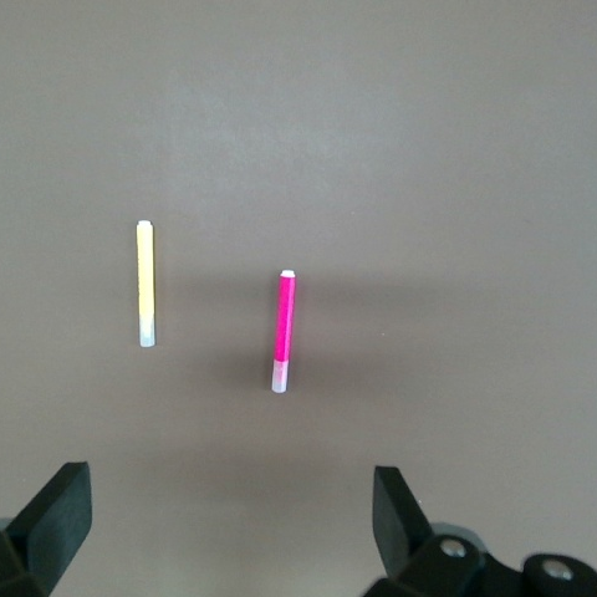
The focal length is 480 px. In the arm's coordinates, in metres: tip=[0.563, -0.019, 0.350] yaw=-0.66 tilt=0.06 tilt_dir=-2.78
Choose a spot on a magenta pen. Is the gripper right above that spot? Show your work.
Magenta pen: pixel (284, 327)
Where the gripper would land: (265, 300)
Error right in the picture ≈ 0.020 m
Error up in the picture ≈ -0.027 m
Picture right, in the arm's axes = (cos(yaw), sin(yaw)) = (cos(-0.66), sin(-0.66)) = (0.790, -0.613)
Picture up, in the arm's axes = (-sin(yaw), cos(yaw)) = (0.613, 0.790)
Move = error right * picture right + error up * picture up = 0.020 * (0.790, -0.613) + (-0.027) * (0.613, 0.790) = (-0.001, -0.034) m
Goal = tip + move = (0.563, -0.019) + (-0.001, -0.034) = (0.562, -0.053) m
Length of the move = sqrt((-0.001)^2 + (-0.034)^2) = 0.034 m
Lined up (within 0.02 m)? 0.034 >= 0.02, so no
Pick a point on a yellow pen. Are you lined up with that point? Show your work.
Yellow pen: pixel (146, 281)
Where the gripper would land: (265, 300)
Error right in the picture ≈ -0.125 m
Error up in the picture ≈ 0.023 m
Picture right, in the arm's axes = (cos(yaw), sin(yaw)) = (cos(-0.66), sin(-0.66)) = (0.790, -0.613)
Picture up, in the arm's axes = (-sin(yaw), cos(yaw)) = (0.613, 0.790)
Move = error right * picture right + error up * picture up = -0.125 * (0.790, -0.613) + 0.023 * (0.613, 0.790) = (-0.085, 0.095) m
Goal = tip + move = (0.563, -0.019) + (-0.085, 0.095) = (0.478, 0.076) m
Length of the move = sqrt((-0.085)^2 + 0.095^2) = 0.127 m
Lined up (within 0.02 m)? 0.127 >= 0.02, so no
